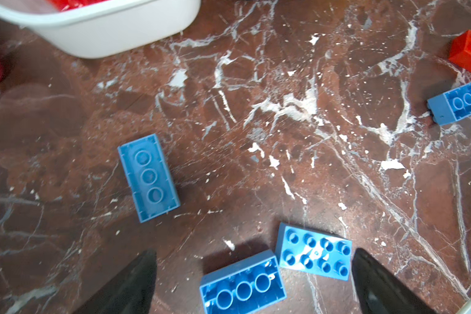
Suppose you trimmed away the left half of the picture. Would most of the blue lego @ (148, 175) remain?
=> no
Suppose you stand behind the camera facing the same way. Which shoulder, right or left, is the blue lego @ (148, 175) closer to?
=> left
